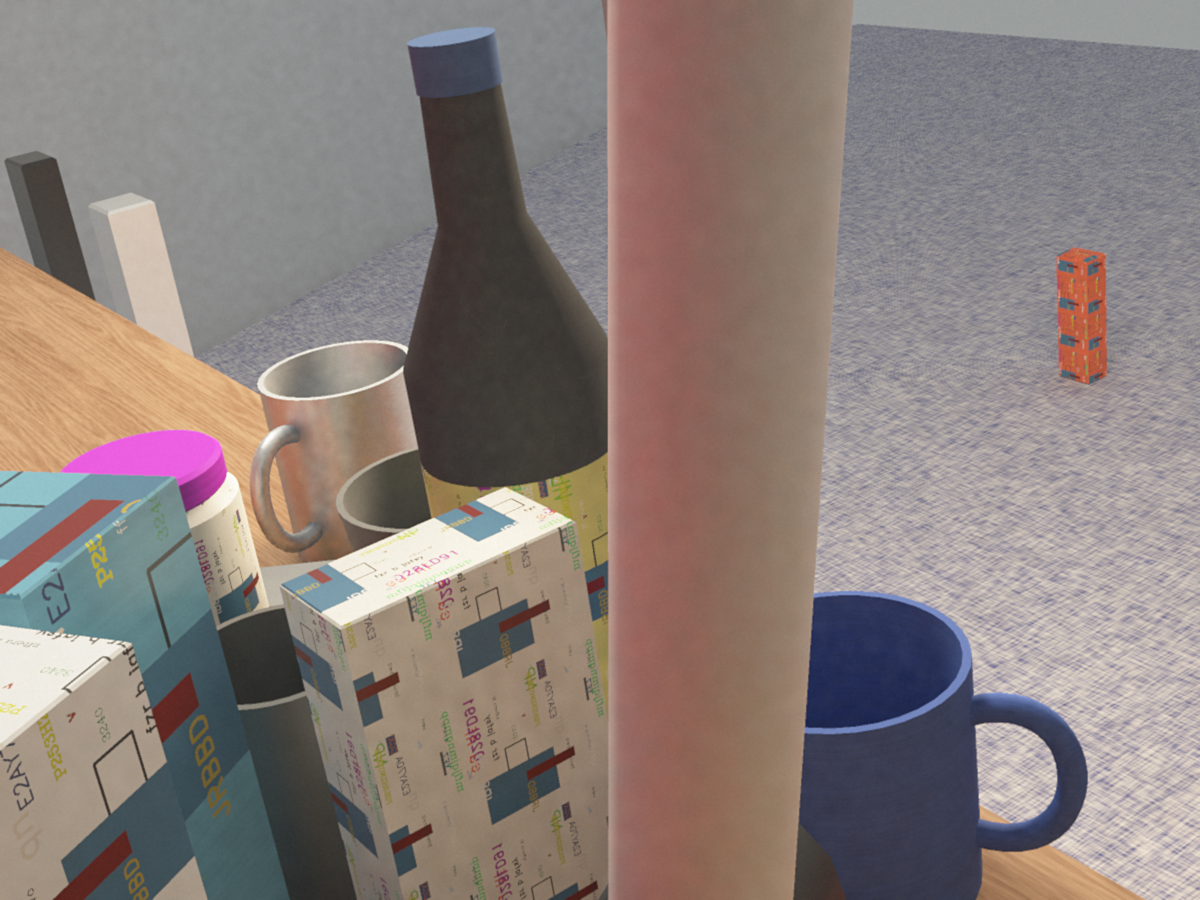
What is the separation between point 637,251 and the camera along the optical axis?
0.283m

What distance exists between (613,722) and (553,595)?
0.176m

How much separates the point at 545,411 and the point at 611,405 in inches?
10.05

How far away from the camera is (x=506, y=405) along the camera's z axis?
0.557 metres

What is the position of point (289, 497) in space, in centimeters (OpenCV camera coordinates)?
(-16.6, 2.5, 85.9)

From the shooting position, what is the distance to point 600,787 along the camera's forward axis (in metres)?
0.549

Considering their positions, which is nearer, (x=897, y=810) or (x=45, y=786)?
(x=45, y=786)

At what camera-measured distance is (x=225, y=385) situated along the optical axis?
3.789 ft

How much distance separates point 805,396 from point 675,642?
56 mm

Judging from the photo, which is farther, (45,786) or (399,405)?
(399,405)

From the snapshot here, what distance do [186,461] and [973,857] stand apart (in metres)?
0.348

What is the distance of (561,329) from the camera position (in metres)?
0.563

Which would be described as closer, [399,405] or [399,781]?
[399,781]

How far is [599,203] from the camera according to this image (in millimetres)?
4692

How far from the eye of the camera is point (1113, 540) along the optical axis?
98.18 inches

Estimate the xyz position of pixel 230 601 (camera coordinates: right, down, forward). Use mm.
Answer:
(-155, 64, 675)

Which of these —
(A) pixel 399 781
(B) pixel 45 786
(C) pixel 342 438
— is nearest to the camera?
(B) pixel 45 786

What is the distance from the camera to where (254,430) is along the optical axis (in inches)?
41.99

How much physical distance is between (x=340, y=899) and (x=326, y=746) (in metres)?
0.088

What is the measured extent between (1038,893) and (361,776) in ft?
0.790

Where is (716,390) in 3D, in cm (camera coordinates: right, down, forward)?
(2.1, -1.1, 28.7)

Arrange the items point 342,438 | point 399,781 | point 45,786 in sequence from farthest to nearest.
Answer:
point 342,438 → point 399,781 → point 45,786

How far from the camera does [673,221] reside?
27.5 centimetres
